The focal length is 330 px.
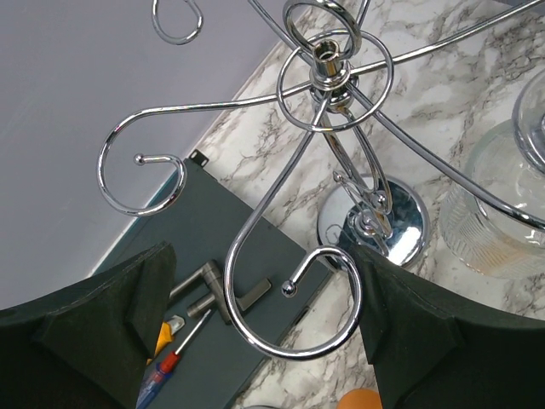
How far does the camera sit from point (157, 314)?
0.127 m

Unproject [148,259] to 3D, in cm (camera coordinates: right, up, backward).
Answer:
(-4.6, -1.8, -12.0)

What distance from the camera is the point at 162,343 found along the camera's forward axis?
17.21 inches

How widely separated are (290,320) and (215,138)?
13.14 inches

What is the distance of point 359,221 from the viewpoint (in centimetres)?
44.0

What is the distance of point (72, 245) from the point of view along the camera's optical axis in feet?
1.726

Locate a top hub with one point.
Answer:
(328, 64)

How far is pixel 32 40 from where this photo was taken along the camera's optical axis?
1.134ft

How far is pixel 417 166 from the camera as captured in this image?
0.458 meters

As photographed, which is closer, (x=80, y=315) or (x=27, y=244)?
(x=80, y=315)

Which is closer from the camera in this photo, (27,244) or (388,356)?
(388,356)

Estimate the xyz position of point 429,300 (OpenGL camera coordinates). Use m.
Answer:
(0.038, -0.023, -0.083)

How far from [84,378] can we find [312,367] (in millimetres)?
394

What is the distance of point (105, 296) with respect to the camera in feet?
0.293

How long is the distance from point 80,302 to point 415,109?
0.503 m

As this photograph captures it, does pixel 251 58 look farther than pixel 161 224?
Yes

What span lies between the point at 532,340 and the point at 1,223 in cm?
54.6

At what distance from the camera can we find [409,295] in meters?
0.086
